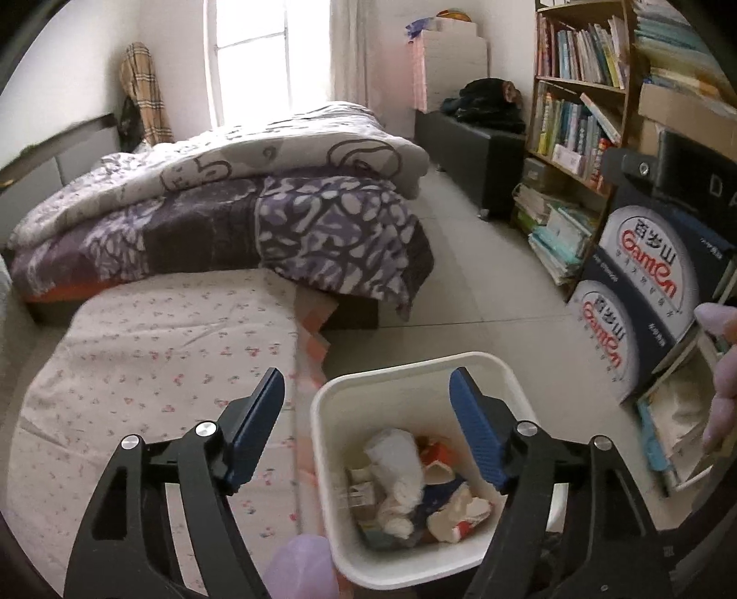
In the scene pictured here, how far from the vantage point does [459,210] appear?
1.210 metres

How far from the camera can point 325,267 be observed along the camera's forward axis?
468 mm

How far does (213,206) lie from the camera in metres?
0.451

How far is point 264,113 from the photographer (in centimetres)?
198.7

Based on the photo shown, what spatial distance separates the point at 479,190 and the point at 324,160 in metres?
0.813

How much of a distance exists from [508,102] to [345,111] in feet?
2.818

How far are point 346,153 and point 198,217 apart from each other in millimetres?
310

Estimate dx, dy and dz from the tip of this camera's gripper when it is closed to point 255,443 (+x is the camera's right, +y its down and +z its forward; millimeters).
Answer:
(-36, 11, -52)

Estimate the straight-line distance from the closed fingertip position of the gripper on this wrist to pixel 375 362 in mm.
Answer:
509

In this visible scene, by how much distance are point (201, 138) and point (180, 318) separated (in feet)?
4.510

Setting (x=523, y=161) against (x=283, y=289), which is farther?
(x=523, y=161)

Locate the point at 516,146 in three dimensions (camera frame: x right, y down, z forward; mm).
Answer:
(571, -599, 870)

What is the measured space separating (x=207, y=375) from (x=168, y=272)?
31.9 centimetres

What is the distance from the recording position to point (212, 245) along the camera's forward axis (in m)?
0.455

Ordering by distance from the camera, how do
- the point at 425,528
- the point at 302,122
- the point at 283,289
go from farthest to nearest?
the point at 302,122 → the point at 283,289 → the point at 425,528

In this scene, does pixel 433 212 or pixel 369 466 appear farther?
pixel 433 212

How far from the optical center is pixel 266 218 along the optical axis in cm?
44.5

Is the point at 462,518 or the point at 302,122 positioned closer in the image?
the point at 462,518

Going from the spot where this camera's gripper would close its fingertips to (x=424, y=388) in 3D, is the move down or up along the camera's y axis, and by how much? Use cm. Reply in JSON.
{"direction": "down", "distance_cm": 7.0}

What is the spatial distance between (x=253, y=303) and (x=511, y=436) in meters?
0.374

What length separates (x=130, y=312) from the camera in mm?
359

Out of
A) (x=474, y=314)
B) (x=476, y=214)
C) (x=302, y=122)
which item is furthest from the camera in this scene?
(x=476, y=214)

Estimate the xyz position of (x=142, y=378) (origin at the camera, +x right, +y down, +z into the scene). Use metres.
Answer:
(-0.301, 0.101, 0.278)

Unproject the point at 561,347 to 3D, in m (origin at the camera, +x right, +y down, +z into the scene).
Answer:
(0.518, 0.121, 0.630)

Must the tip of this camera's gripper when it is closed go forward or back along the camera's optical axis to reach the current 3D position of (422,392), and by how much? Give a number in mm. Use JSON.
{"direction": "forward", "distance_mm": 204}

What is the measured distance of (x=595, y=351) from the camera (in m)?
0.590

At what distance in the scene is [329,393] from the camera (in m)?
0.286
